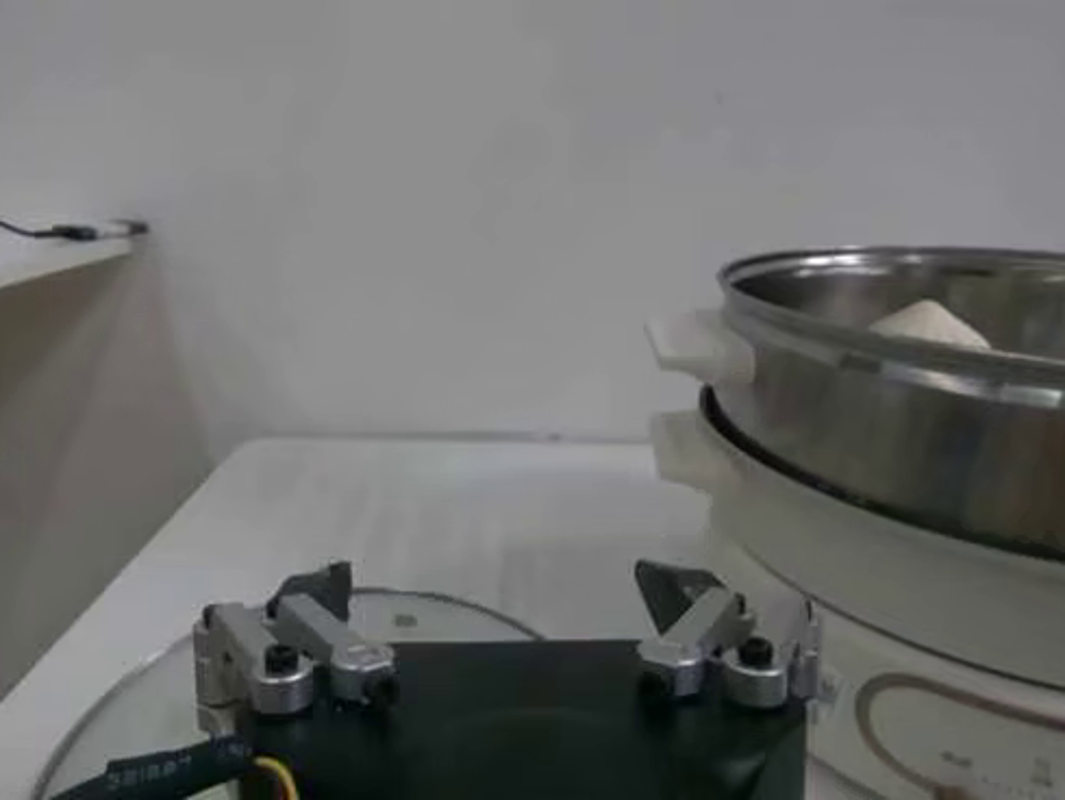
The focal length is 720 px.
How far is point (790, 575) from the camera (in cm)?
32.9
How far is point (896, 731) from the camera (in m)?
0.30
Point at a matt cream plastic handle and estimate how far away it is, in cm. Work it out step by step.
Location: (700, 348)
Edges: (653, 346), (750, 346)
Size in pixels = 750 − 653 = 97 px
Real size ≈ 4.6 cm
Depth = focal length × real size ÷ size in pixels = 720 × 4.6 ÷ 97 = 34.1 cm
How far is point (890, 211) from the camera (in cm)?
63.2
